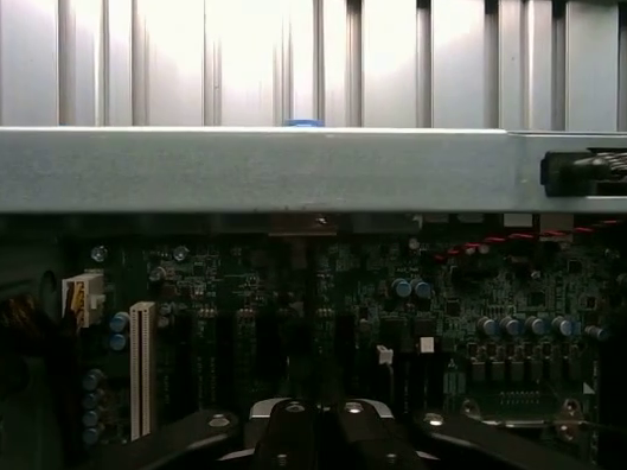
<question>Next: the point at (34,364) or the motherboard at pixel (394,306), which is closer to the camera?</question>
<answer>Looking at the point at (34,364) and the motherboard at pixel (394,306), what sits nearer the lens is the point at (34,364).</answer>
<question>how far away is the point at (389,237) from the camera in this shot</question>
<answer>Along the camera's viewing axis, the point at (389,237) is 245 mm out.</answer>
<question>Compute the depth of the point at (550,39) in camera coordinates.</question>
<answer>The point at (550,39) sits 270 mm from the camera.</answer>
